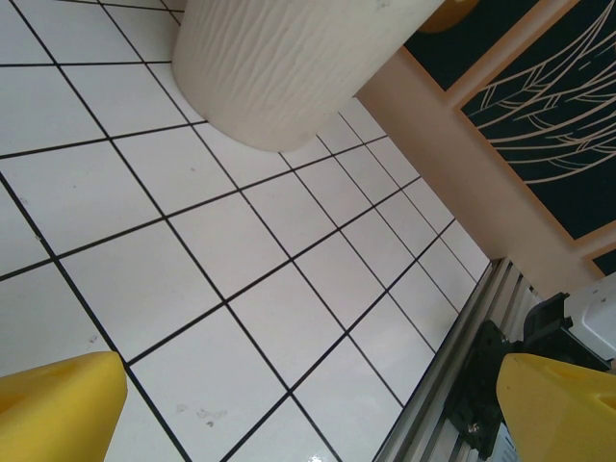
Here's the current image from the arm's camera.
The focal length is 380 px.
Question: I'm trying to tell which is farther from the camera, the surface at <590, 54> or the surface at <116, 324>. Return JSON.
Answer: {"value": "surface at <590, 54>"}

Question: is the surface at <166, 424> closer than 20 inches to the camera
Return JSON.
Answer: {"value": true}

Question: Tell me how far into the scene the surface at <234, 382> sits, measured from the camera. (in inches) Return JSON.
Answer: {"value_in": 12.5}

